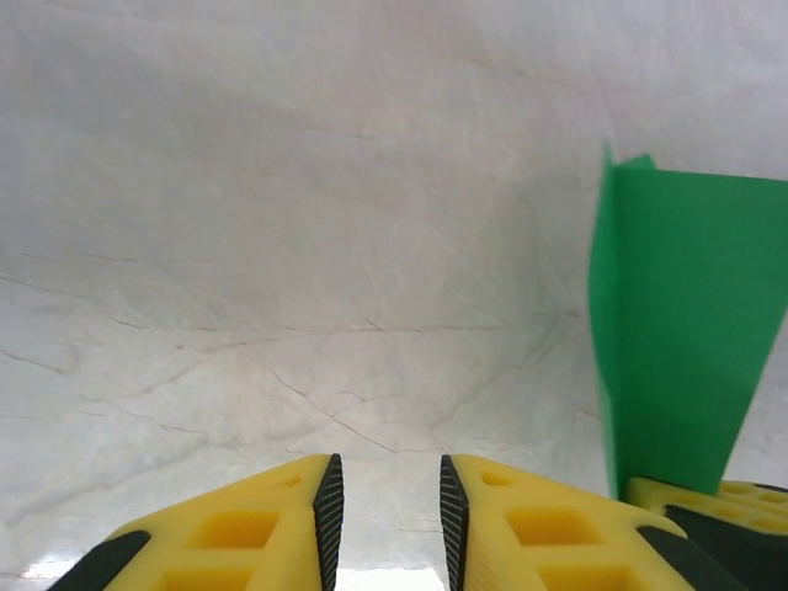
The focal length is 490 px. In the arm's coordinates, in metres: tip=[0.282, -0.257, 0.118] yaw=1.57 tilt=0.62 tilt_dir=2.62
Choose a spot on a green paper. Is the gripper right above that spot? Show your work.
Green paper: at (687, 276)
Going straight down, the gripper lands at: (301, 406)
Offset right in the picture ~ 0.108 m
Offset up in the picture ~ 0.046 m
Picture right, in the arm's axes = (cos(yaw), sin(yaw)) = (cos(1.57), sin(1.57)) = (0.001, 1.000)
Picture up, in the arm's axes = (-sin(yaw), cos(yaw)) = (-1.000, 0.001)
Move = offset right * picture right + offset up * picture up = 0.108 * (0.001, 1.000) + 0.046 * (-1.000, 0.001) = (-0.046, 0.108) m
New position = tip + move = (0.282, -0.257) + (-0.046, 0.108) = (0.236, -0.149) m
Length of the move = sqrt((-0.046)**2 + 0.108**2) = 0.117 m
Lined up (within 0.02 m)? 0.117 >= 0.02, so no
